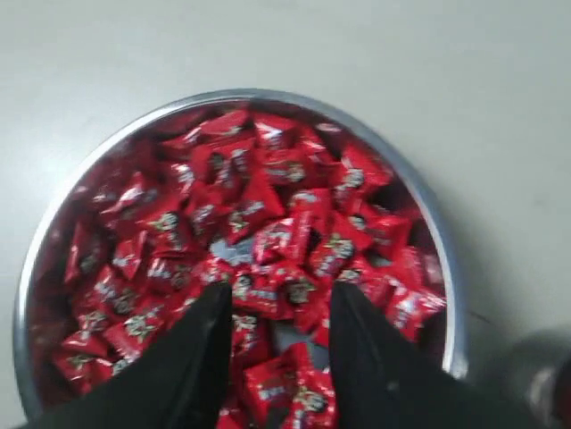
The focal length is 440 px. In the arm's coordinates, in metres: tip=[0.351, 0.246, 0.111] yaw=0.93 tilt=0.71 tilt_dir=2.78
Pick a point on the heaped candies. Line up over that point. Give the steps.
Heaped candies: at (268, 224)
Spot straight below the gripper: (331, 330)
Error right in the image ≈ -0.034 m
Error up in the image ≈ 0.058 m
Image right, in the arm's axes = (cos(yaw), sin(yaw)) = (cos(0.93), sin(0.93)) = (0.598, 0.802)
Image up, in the arm's axes = (-sin(yaw), cos(yaw)) = (-0.802, 0.598)
Move = error right × image right + error up × image up = -0.034 × (0.598, 0.802) + 0.058 × (-0.802, 0.598) = (-0.067, 0.007) m
Goal = tip + move = (0.351, 0.246) + (-0.067, 0.007) = (0.284, 0.253) m
Distance to move = √((-0.067)² + 0.007²) = 0.067 m
Lined up before the move (within 0.02 m)? 0.067 ≥ 0.02, so no
